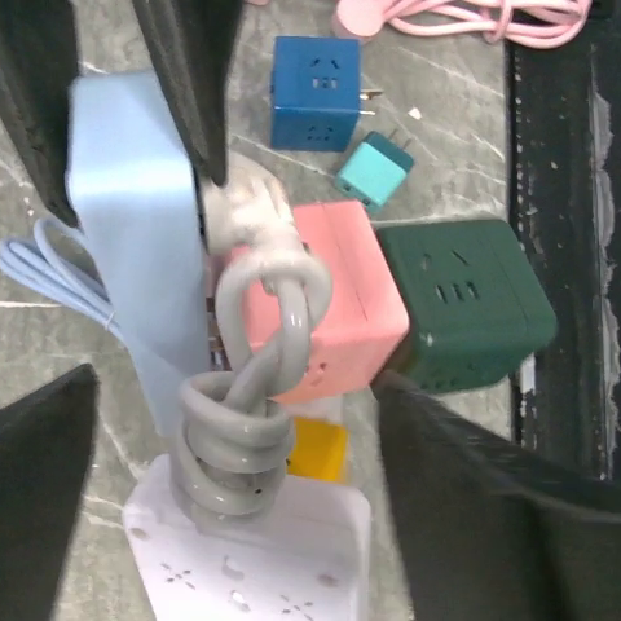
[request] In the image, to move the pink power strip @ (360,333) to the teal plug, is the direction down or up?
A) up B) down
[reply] A
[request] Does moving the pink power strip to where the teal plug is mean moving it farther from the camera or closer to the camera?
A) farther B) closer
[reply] A
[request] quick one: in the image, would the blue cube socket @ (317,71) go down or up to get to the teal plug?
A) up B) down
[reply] B
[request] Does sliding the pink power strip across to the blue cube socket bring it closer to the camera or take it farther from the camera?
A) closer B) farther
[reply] B
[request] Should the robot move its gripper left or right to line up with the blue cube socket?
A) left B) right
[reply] B
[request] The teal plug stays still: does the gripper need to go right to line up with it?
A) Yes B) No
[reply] A
